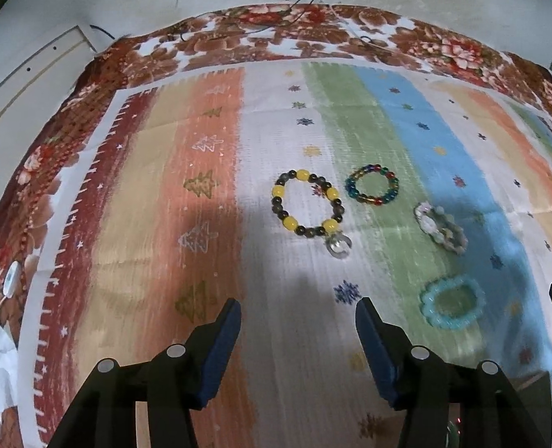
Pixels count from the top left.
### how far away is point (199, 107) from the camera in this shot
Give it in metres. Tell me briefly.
Relative to the camera, point (199, 107) sits at a depth of 0.375 metres.

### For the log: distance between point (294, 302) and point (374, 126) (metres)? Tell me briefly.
Point (294, 302) and point (374, 126) are 0.274 metres apart.

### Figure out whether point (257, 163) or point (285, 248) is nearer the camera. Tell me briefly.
Of point (257, 163) and point (285, 248), the one nearer the lens is point (285, 248).

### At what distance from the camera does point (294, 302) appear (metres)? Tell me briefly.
The z-distance from the camera to point (294, 302) is 0.201 metres.

